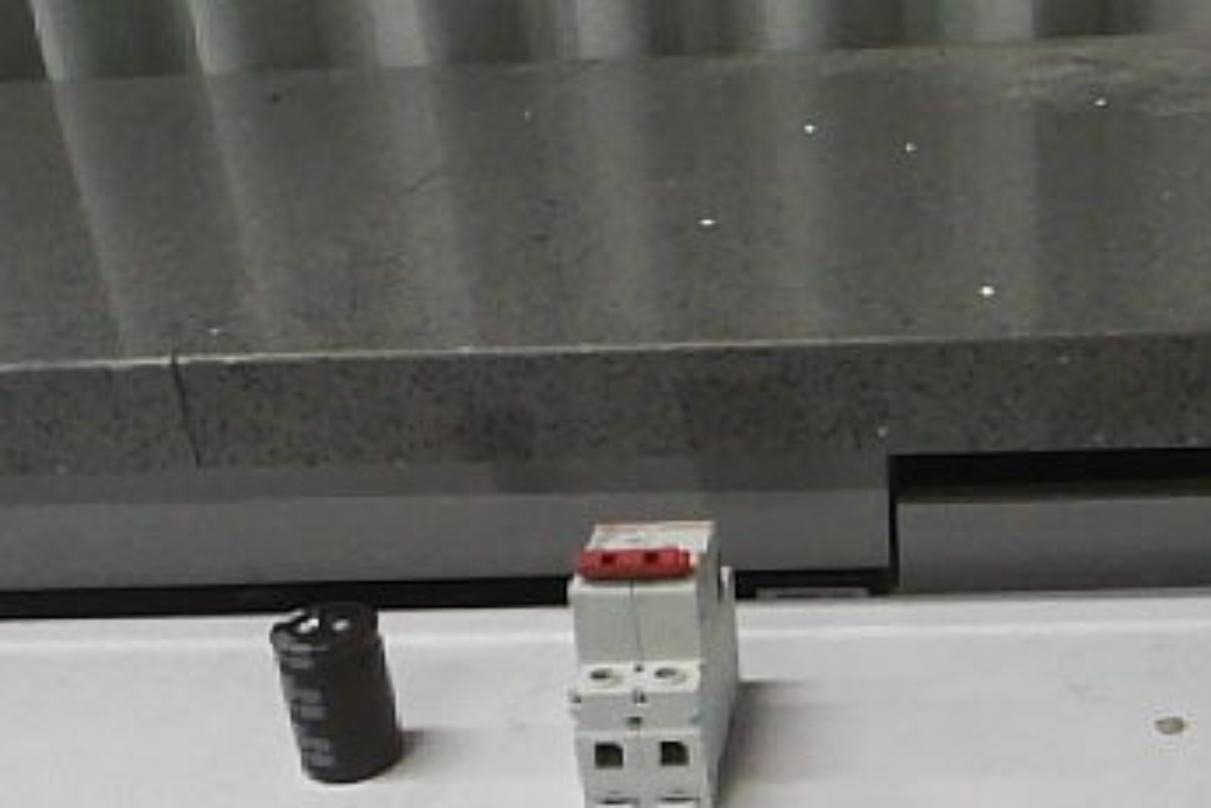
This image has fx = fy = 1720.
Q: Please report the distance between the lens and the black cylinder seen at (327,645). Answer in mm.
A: roughly 487 mm
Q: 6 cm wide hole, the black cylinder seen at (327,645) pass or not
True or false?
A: true
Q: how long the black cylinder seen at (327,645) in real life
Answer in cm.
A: roughly 5.2 cm
